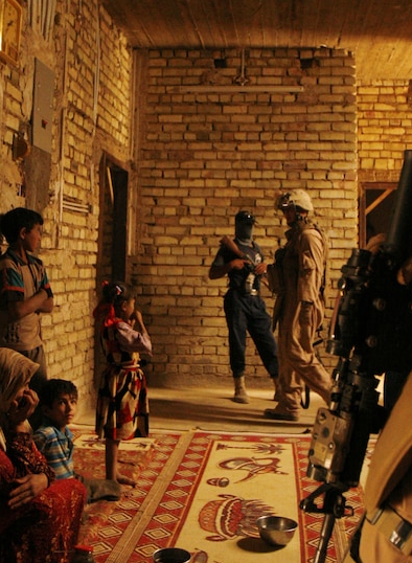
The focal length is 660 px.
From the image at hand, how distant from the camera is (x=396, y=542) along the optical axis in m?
1.39

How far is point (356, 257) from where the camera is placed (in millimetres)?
1654

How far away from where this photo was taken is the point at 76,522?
286 centimetres

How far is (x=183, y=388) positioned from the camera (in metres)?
7.39

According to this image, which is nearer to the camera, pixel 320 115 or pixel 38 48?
pixel 38 48

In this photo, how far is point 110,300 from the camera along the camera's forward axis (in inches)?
164

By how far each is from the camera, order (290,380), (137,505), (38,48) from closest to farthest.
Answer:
1. (137,505)
2. (38,48)
3. (290,380)

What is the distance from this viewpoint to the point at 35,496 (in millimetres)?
2697

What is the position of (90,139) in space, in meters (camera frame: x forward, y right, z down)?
(6.08, -1.09, -1.34)

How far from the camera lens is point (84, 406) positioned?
600 cm

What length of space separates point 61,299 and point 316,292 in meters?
2.15

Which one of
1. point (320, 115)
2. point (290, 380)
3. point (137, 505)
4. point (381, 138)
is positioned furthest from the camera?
point (381, 138)

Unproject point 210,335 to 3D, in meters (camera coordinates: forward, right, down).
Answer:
(7.53, 0.05, 0.60)

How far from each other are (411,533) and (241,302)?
16.9 ft

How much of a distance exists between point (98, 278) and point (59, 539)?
14.7 feet

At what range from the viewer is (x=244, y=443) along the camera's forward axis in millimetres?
4996

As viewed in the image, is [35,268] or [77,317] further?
[77,317]

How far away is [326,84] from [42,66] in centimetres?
385

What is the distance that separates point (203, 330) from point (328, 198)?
2.08m

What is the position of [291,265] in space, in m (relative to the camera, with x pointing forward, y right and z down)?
(5.78, 0.75, -0.15)

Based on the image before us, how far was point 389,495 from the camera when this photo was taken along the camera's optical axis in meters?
1.41

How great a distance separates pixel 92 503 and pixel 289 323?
8.32 feet

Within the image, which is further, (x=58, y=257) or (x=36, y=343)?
(x=58, y=257)
